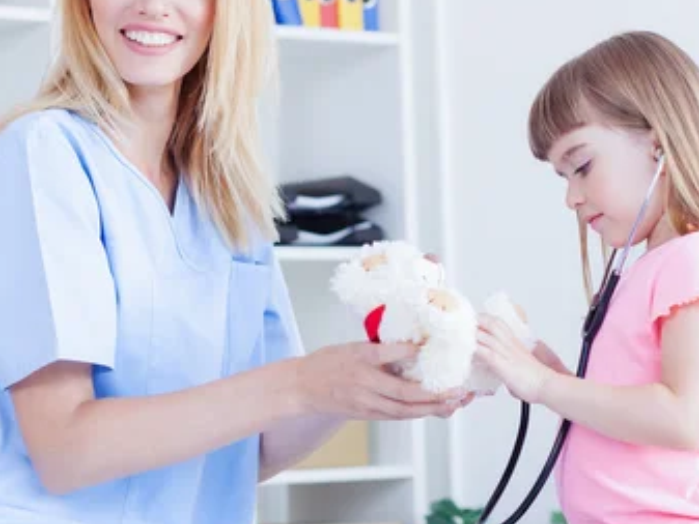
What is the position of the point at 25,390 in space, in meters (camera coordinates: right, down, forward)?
(-0.28, 0.11, 1.52)

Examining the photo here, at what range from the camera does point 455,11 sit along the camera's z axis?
142 inches

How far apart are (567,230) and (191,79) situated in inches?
65.4

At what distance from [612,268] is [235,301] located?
17.2 inches

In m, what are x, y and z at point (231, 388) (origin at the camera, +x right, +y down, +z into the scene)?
(-0.10, 0.11, 1.50)

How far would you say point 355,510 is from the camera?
3622mm

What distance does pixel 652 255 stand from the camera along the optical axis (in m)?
1.87

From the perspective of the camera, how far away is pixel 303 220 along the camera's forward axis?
136 inches

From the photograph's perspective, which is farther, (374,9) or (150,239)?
(374,9)

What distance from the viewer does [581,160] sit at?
1.94m

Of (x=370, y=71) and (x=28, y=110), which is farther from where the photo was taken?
(x=370, y=71)

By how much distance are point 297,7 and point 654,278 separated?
171cm

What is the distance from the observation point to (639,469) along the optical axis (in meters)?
1.81

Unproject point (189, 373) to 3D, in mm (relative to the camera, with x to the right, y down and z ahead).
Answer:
(-148, 104, 1649)

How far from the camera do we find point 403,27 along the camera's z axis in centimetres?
350

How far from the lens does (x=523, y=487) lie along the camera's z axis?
346cm

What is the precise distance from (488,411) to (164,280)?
6.58ft

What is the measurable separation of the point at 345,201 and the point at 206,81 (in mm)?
1754

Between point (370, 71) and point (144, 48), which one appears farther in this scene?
point (370, 71)

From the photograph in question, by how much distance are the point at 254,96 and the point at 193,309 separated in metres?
0.23

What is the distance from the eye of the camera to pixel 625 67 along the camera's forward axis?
1947 mm
